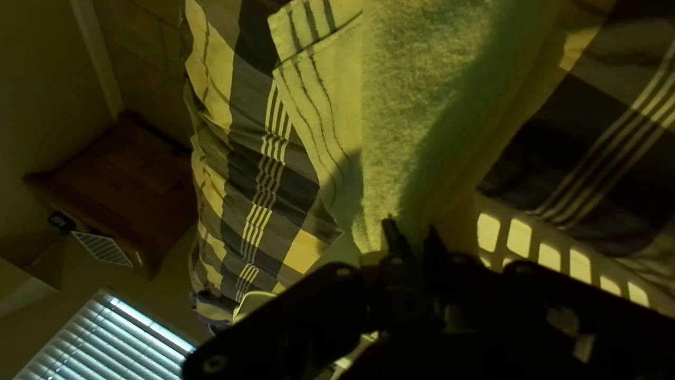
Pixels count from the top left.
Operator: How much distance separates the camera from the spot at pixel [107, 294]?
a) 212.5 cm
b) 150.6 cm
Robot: a
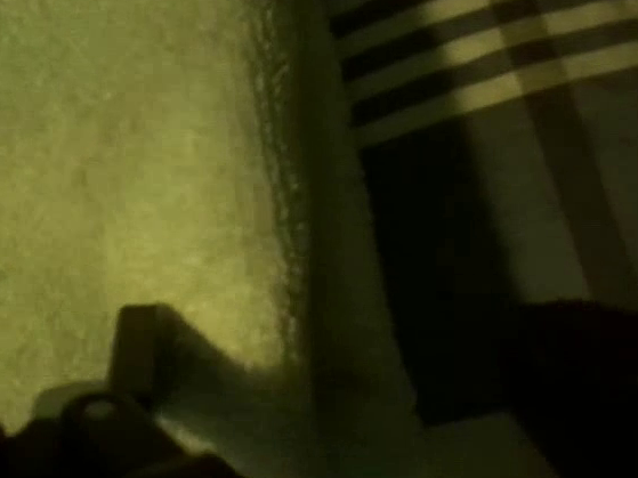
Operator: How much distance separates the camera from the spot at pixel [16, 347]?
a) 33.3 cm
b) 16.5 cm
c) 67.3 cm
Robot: b
